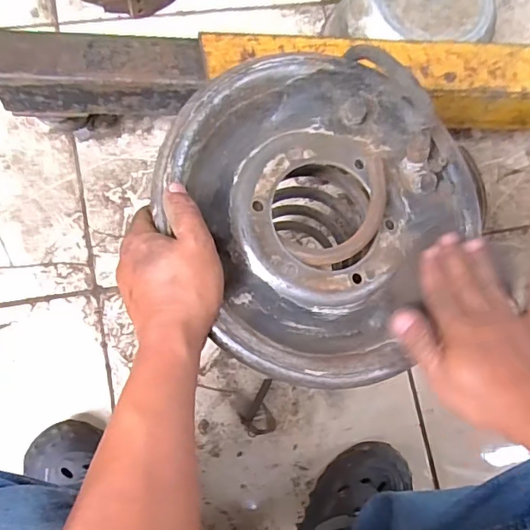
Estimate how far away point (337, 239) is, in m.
0.381
